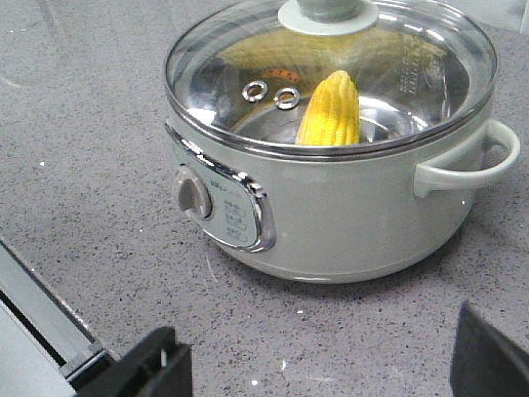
the corn in-plane end effector correction	right 0.012 m / up 0.012 m
the corn depth	0.407 m
